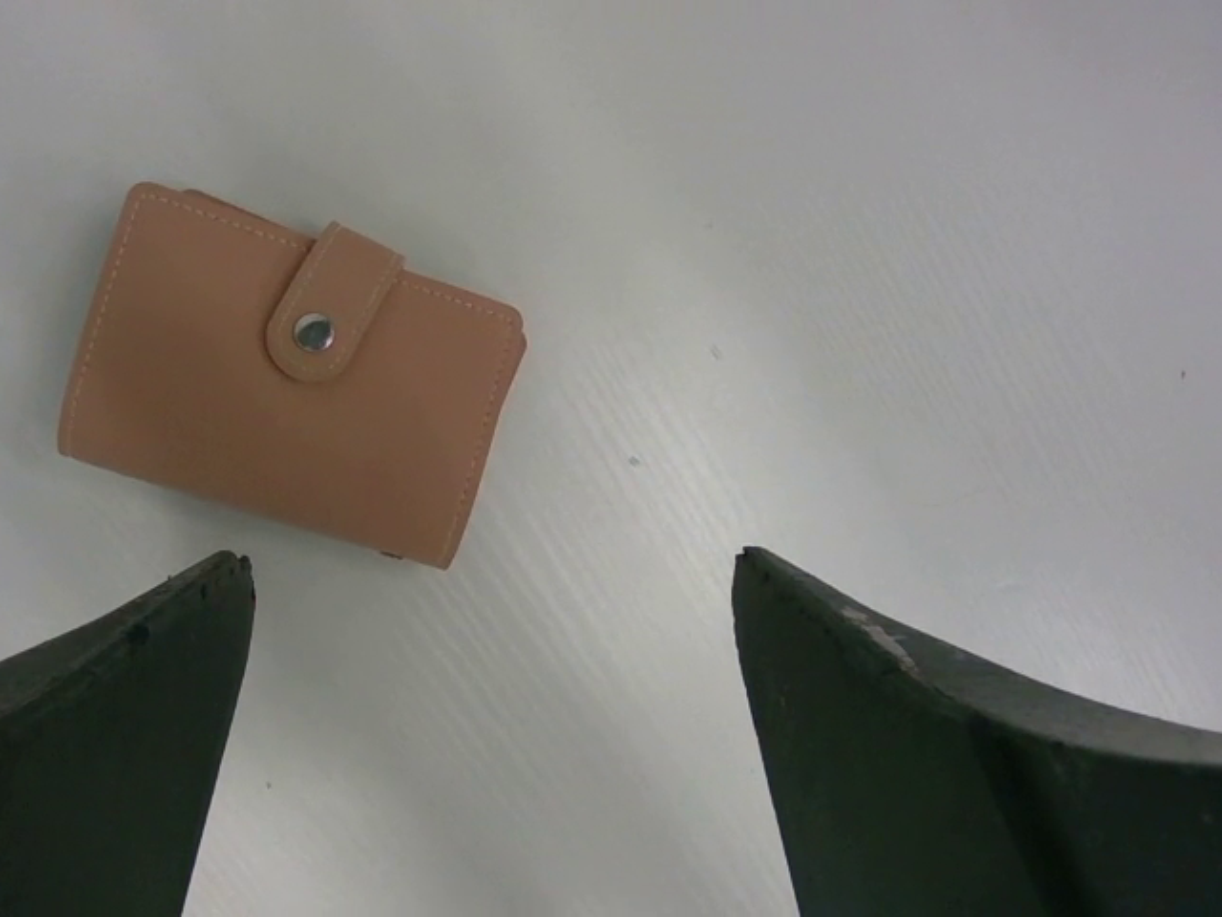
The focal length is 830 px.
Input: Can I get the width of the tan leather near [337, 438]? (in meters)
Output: 0.104 m
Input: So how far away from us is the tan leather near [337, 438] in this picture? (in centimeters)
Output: 21.3 cm
